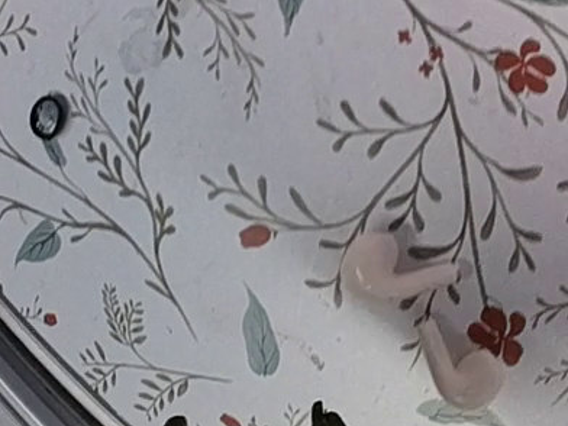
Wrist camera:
> How much distance separates the camera from the spot at (x=377, y=116) (millimetres)? No need to be exact. Tell me briefly.
The spot at (x=377, y=116) has a depth from the camera of 131 millimeters.
> How much distance separates the camera from the spot at (x=468, y=226) (millimetres)? No need to be exact. Tell me briefly.
The depth of the spot at (x=468, y=226) is 128 millimeters.
> At what distance from the camera does the spot at (x=210, y=423) appear (millimetres)? No need to be exact. Tell me briefly.
The range from the camera to the spot at (x=210, y=423) is 168 millimeters.
> Let me know the depth of the spot at (x=371, y=367). (Unit: millimetres) No need to be exact. Tell me briefly.
Along the camera's viewing axis, the spot at (x=371, y=367) is 144 millimeters out.
> If I'm looking through this camera, how far away is the spot at (x=467, y=403) (millimetres)? No need to be exact. Tell me briefly.
The spot at (x=467, y=403) sits 122 millimeters from the camera.
